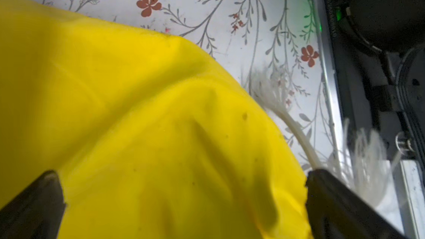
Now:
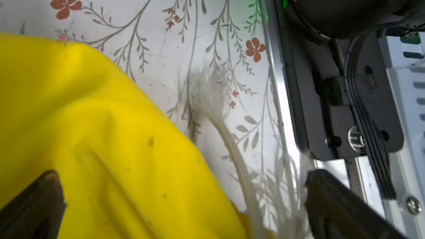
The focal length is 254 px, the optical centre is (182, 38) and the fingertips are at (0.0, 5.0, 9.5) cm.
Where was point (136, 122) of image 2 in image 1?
[233, 99]
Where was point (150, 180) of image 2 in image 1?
[244, 146]
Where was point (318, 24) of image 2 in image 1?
[371, 37]
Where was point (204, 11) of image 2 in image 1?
[264, 18]
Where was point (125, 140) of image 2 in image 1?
[225, 113]
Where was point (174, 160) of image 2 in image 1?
[263, 133]
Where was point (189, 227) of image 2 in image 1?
[273, 187]
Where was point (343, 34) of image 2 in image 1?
[394, 47]
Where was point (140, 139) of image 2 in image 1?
[236, 113]
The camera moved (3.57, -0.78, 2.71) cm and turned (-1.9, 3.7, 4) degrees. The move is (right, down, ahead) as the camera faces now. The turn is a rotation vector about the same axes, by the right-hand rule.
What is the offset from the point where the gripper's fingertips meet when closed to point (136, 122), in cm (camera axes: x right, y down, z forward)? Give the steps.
Match in image 1: (233, 99)
Lens distortion: small
Corrected for the turn = (233, 99) rotated by (1.9, -3.7, -4) degrees = (220, 86)
Shift in x = 220 - 136 = 84 px
Pixels from centre = 220 - 182 = 38 px
Depth = (focal length * move right - pixels from centre * move ahead) / shift = (254 * 3.57 - 38 * 2.71) / 84 = (906.78 - 102.98) / 84 = 803.8 / 84 = 9.6 cm
Right of the camera ~ -1.7 cm
Down from the camera ~ 3.0 cm
From the fingertips = (right, down, depth) - fingertips = (-1.7, 3.0, 9.6) - (0.0, 5.0, 9.5) = (-1.7, -2.0, 0.1) cm
Between the fingers? no
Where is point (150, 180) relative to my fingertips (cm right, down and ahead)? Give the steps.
Match in image 1: (244, 146)
Lens distortion: small
Corrected for the turn = (244, 146) rotated by (1.9, -3.7, -4) degrees = (233, 131)
Shift in x = 233 - 150 = 83 px
Pixels from centre = 233 - 182 = 51 px
Depth = (focal length * move right - pixels from centre * move ahead) / shift = (254 * 3.57 - 51 * 2.71) / 83 = (906.78 - 138.21) / 83 = 768.57 / 83 = 9.3 cm
Right of the camera ~ -1.2 cm
Down from the camera ~ 4.9 cm
From the fingertips = (right, down, depth) - fingertips = (-1.2, 4.9, 9.3) - (0.0, 5.0, 9.5) = (-1.2, -0.1, -0.2) cm
Between the fingers? yes
